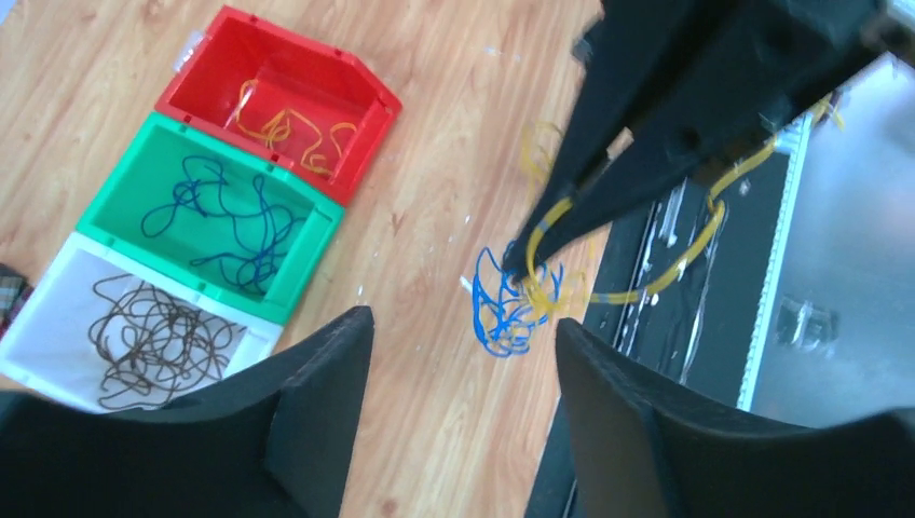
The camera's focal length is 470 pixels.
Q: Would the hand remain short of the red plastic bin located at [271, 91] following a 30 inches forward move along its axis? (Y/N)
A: N
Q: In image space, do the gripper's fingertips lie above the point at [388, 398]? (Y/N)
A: Y
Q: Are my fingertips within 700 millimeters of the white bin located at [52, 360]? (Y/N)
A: Y
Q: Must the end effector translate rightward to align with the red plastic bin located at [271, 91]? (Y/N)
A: N
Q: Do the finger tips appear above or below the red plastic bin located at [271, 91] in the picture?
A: below
